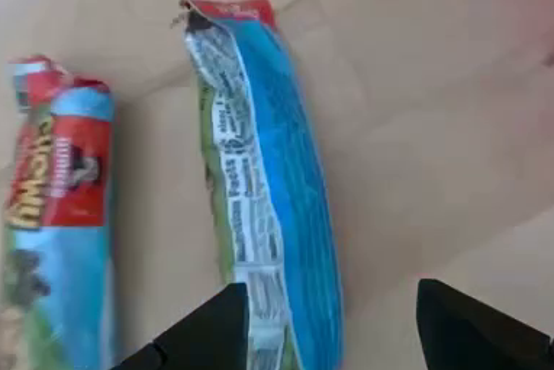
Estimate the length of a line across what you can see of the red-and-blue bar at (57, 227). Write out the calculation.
Real size ≈ 2.7 cm
Edges: (5, 227), (109, 227)
Apparent size = 109 - 5 = 104 px
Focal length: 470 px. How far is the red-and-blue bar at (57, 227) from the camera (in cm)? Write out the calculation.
Depth = focal length · real size / apparent size = 470 · 2.7 / 104 = 12.2 cm
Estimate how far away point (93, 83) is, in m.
0.130
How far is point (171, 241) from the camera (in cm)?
14.5
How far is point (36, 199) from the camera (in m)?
0.126
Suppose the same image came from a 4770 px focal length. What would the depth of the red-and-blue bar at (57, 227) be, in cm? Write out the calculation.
Depth = focal length · real size / apparent size = 4770 · 2.7 / 104 = 123.8 cm
